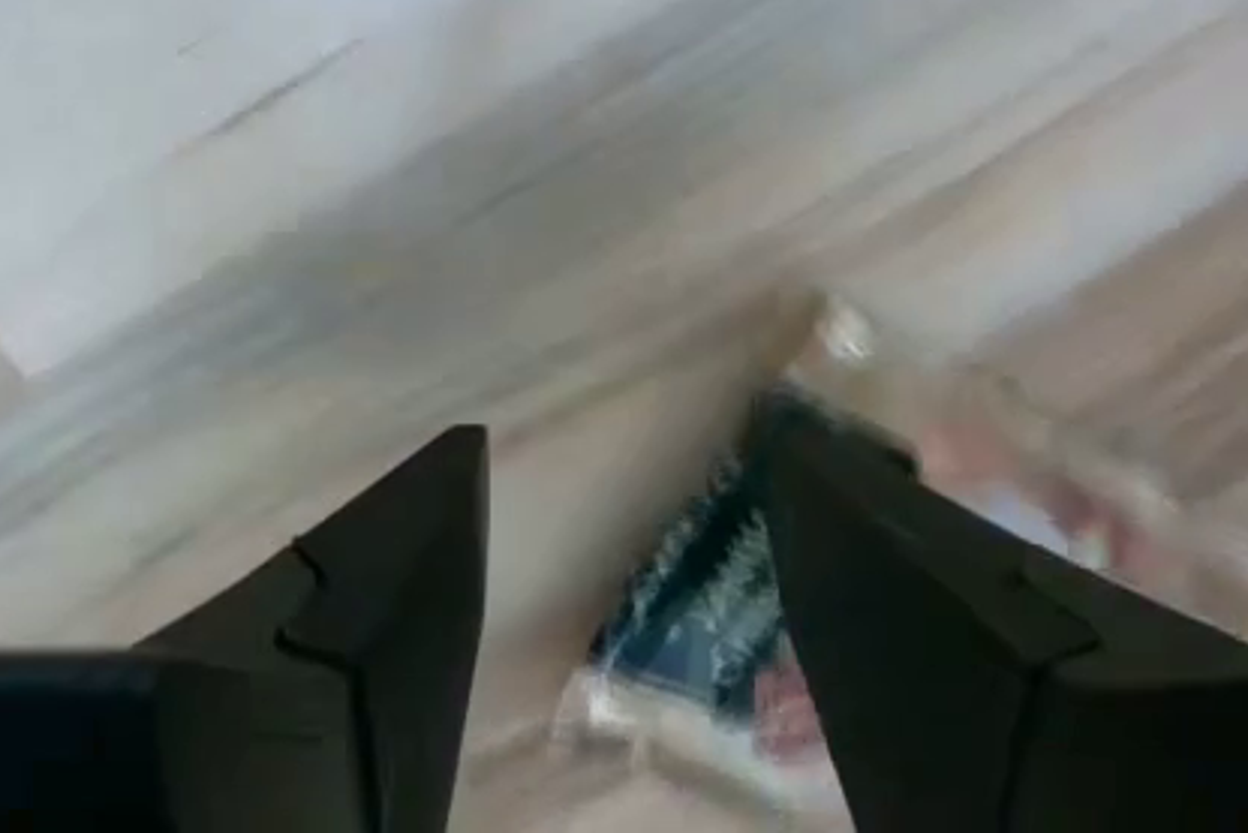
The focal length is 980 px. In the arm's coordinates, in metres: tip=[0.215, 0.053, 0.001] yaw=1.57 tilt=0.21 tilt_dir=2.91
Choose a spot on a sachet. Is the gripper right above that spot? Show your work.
Sachet: pixel (696, 617)
Where the gripper would land: (621, 440)
Offset right in the picture ≈ 0.010 m
Offset up in the picture ≈ -0.024 m
Picture right, in the arm's axes = (cos(yaw), sin(yaw)) = (cos(1.57), sin(1.57)) = (0.001, 1.000)
Picture up, in the arm's axes = (-sin(yaw), cos(yaw)) = (-1.000, 0.001)
Move = offset right * picture right + offset up * picture up = 0.010 * (0.001, 1.000) + (-0.024) * (-1.000, 0.001) = (0.024, 0.010) m
New position = tip + move = (0.215, 0.053) + (0.024, 0.010) = (0.239, 0.063) m
Distance to move = sqrt(0.024^2 + 0.010^2) = 0.026 m
Lined up (within 0.02 m)? 0.026 >= 0.02, so no
